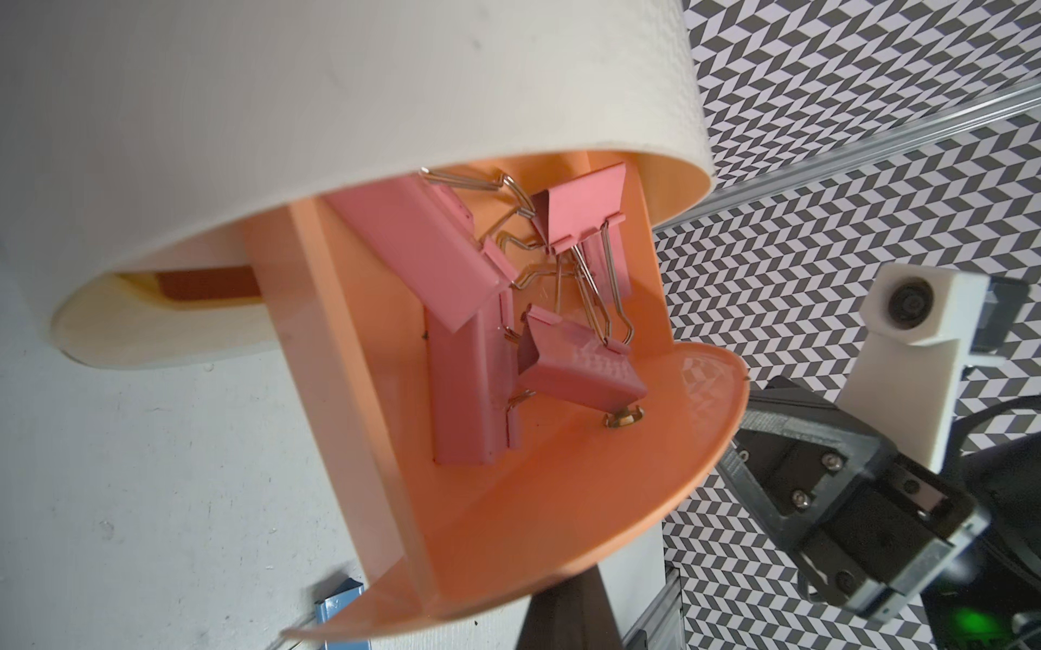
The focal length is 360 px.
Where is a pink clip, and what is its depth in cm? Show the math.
Pixel: (572, 369)
Endpoints: (519, 343), (640, 379)
Size in the image = sqrt((640 - 519)^2 + (379 - 343)^2) = 126 px
Actual size ≈ 4.8 cm
Depth = focal length * actual size / size in the image = 360 * 4.8 / 126 = 13.7 cm
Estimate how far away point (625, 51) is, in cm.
7.4
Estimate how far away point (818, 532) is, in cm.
16.5
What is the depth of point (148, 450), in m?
0.182
